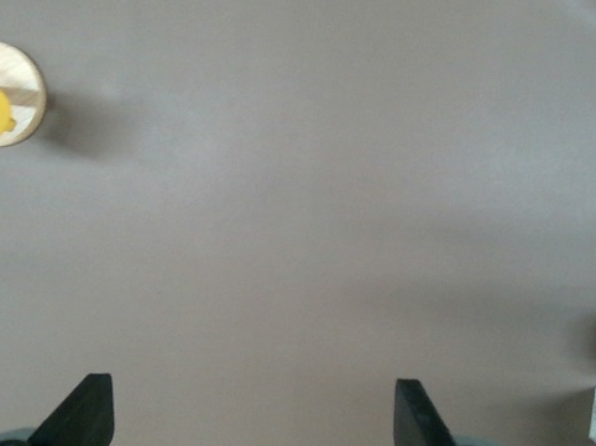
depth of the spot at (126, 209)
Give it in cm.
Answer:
roughly 61.5 centimeters
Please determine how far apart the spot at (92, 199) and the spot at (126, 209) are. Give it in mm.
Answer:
roughly 47 millimeters
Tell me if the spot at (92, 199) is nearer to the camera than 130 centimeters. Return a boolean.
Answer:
true
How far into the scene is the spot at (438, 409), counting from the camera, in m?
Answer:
roughly 0.635 meters
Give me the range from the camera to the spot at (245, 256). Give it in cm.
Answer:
roughly 61.9 centimeters
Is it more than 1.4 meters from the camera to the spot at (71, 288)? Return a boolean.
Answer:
false
